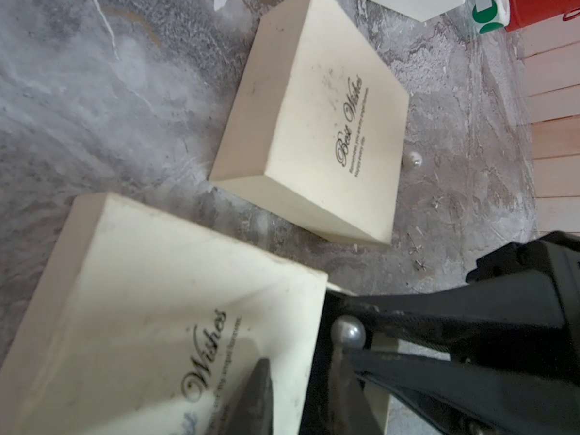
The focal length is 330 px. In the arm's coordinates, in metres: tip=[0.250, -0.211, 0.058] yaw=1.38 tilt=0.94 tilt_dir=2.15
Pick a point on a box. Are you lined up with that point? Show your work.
Box: pixel (311, 150)
Spot straight below the gripper: (281, 360)
Offset right in the image ≈ 0.013 m
Offset up in the image ≈ 0.064 m
Image right, in the arm's axes = (cos(yaw), sin(yaw)) = (cos(1.38), sin(1.38)) = (0.190, 0.982)
Image up, in the arm's axes = (-sin(yaw), cos(yaw)) = (-0.982, 0.190)
Move = offset right × image right + offset up × image up = 0.013 × (0.190, 0.982) + 0.064 × (-0.982, 0.190) = (-0.060, 0.025) m
Target = tip + move = (0.250, -0.211) + (-0.060, 0.025) = (0.190, -0.186) m
Distance to move = √((-0.060)² + 0.025²) = 0.065 m
Lined up (within 0.02 m)? 0.065 ≥ 0.02, so no
